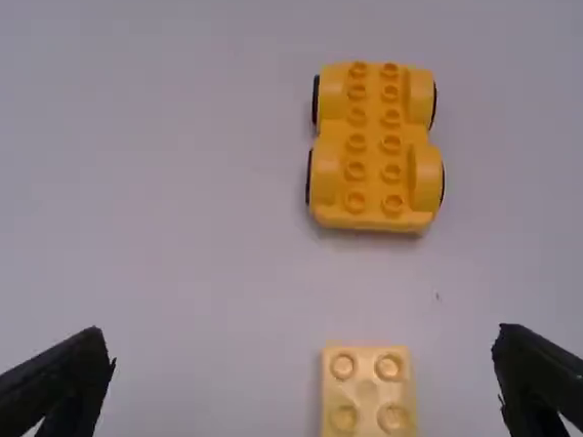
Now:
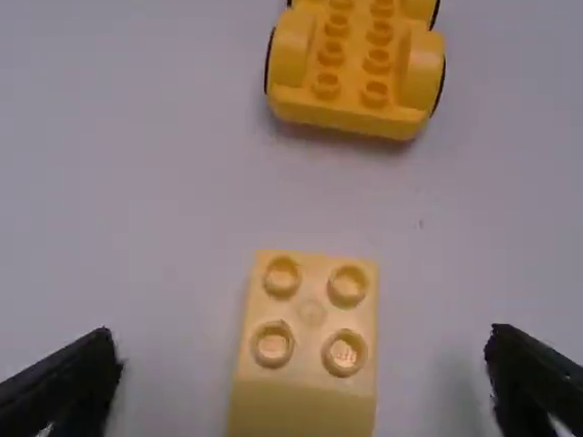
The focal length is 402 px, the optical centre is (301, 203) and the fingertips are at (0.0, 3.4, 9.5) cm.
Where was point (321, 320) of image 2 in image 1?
[374, 396]
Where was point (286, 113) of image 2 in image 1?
[326, 221]
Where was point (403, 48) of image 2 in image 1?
[410, 161]
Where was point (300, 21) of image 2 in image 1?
[331, 148]
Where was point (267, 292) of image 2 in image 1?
[335, 378]
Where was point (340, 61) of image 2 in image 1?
[363, 177]
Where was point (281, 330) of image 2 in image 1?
[349, 407]
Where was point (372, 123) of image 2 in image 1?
[393, 226]
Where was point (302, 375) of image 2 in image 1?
out of view
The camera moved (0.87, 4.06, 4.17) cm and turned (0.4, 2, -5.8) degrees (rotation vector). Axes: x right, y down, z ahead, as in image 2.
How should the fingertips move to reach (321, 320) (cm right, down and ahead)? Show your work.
Same point in image 1: (374, 396)
Lens distortion: small
Corrected for the turn = (374, 396) rotated by (-0.4, -2, 5.8) degrees = (340, 404)
Shift in y = 404 − 320 = 84 px
Pixels from centre = 404 − 203 = 201 px
Depth = (focal length × move down − pixels from centre × move ahead) / shift = (402 × 4.06 − 201 × 4.17) / 84 = (1632.12 − 838.17) / 84 = 793.95 / 84 = 9.5 cm
Right of the camera = (x − centre x) × depth / focal length = (321 − 301) × 9.5 / 402 = 0.5 cm
Down from the camera = (y − centre y) × depth / focal length = (320 − 203) × 9.5 / 402 = 2.8 cm
Offset = (right, down, depth) − fingertips = (0.5, 2.8, 9.5) − (0.0, 3.4, 9.5) = (0.5, -0.6, 0.0) cm
Between the fingers? yes
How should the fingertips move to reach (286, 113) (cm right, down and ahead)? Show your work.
Same point in image 1: (326, 221)
Lens distortion: small
Corrected for the turn = (326, 221) rotated by (-0.4, -2, 5.8) degrees = (310, 226)
Shift in y = 226 − 113 = 113 px
Pixels from centre = 226 − 203 = 23 px
Depth = (focal length × move down − pixels from centre × move ahead) / shift = (402 × 4.06 − 23 × 4.17) / 113 = (1632.12 − 95.91) / 113 = 1536.21 / 113 = 13.6 cm
Right of the camera = (x − centre x) × depth / focal length = (286 − 301) × 13.6 / 402 = -0.5 cm
Down from the camera = (y − centre y) × depth / focal length = (113 − 203) × 13.6 / 402 = -3.0 cm
Offset = (right, down, depth) − fingertips = (-0.5, -3.0, 13.6) − (0.0, 3.4, 9.5) = (-0.5, -6.4, 4.1) cm
Between the fingers? no
